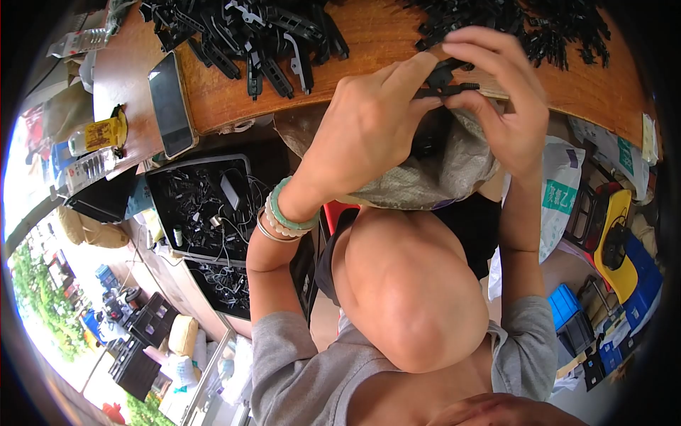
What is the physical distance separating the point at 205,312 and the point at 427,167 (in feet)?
7.83

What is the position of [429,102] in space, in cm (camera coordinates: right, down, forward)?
(6.5, -7.8, 13.2)

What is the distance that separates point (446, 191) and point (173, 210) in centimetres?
100.0

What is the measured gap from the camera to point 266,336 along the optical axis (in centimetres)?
20.5

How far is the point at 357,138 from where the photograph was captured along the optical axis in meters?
0.12

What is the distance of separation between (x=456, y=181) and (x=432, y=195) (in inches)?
2.24

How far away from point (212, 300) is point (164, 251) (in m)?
0.41

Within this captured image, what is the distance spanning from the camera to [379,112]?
0.355 feet

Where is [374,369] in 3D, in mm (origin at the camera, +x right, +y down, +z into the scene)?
(30, 129, 143)

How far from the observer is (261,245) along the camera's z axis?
240mm

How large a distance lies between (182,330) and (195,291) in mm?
741

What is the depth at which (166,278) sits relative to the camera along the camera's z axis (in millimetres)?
1582

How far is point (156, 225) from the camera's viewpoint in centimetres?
89.6

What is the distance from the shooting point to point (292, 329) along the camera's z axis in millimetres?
215

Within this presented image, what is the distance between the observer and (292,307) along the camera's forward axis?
0.24 meters

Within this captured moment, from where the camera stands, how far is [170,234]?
803mm

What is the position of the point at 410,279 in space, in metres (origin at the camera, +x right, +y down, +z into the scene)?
(0.047, 0.044, 0.131)
